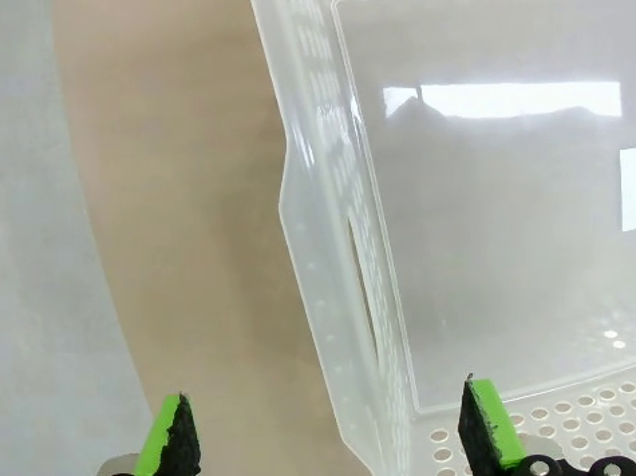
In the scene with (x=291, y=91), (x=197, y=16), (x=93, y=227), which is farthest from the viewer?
(x=93, y=227)

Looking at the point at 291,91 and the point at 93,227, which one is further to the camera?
the point at 93,227

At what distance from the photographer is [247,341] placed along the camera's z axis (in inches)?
8.14

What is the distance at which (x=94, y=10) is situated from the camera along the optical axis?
0.535 feet

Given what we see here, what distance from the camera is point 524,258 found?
185 millimetres

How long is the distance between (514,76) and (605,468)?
0.134 metres

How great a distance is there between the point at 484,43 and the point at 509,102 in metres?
0.024

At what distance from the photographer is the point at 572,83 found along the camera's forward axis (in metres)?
0.161

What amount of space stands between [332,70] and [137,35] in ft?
0.252

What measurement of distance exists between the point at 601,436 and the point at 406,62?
0.570 feet

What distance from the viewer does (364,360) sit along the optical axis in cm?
12.3

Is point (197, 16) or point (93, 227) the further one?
point (93, 227)

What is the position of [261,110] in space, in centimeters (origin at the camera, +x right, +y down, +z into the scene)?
(-2.1, -4.7, 17.4)

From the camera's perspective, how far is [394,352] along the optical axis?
19.9 centimetres

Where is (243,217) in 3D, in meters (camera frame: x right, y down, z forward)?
(-0.029, -0.008, 0.188)

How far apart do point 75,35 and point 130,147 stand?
53mm

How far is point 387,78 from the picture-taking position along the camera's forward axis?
16.6 cm

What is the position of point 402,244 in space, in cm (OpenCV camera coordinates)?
(3.3, 0.2, 18.7)

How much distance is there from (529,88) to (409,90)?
46 millimetres

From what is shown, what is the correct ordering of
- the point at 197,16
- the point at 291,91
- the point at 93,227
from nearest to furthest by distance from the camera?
the point at 291,91, the point at 197,16, the point at 93,227

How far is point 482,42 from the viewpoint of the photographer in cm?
15.9

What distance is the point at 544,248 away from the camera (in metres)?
0.183
